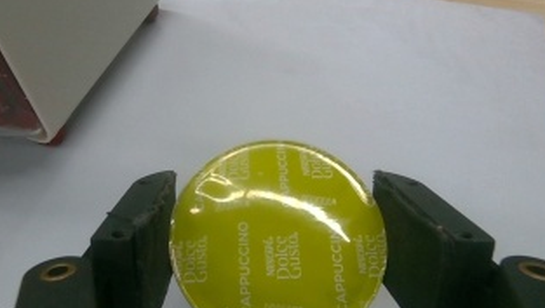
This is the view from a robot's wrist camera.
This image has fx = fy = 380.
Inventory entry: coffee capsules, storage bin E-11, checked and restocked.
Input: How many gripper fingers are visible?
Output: Two
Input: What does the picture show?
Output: A dark gripper holds a shiny yellow-green capsule over a white surface, with a pale boxy object at the upper left.
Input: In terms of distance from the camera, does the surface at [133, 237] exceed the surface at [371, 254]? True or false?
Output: false
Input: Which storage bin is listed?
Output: The listed storage bin is E-11.
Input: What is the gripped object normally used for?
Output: Making a coffee drink
